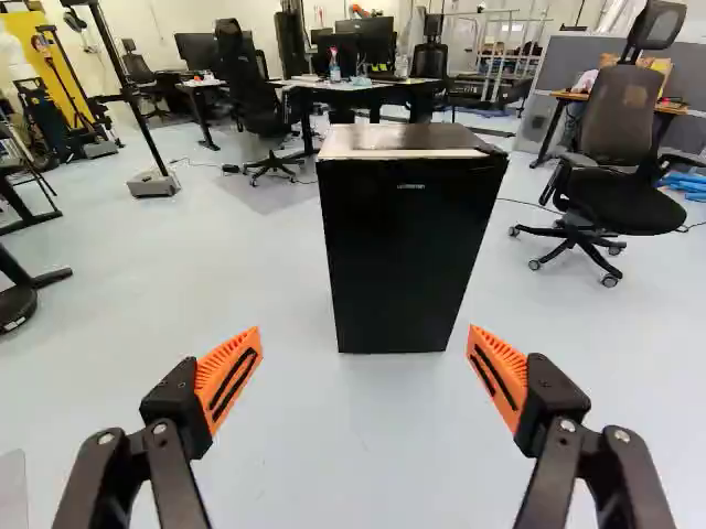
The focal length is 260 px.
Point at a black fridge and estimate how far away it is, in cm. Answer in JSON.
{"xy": [413, 247], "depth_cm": 78.6}
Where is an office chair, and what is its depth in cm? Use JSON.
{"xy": [618, 198], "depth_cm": 127.6}
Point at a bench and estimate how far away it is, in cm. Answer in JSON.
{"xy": [413, 82], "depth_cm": 229.4}
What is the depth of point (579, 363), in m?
1.080
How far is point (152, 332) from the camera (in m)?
1.222
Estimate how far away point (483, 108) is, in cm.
526.7
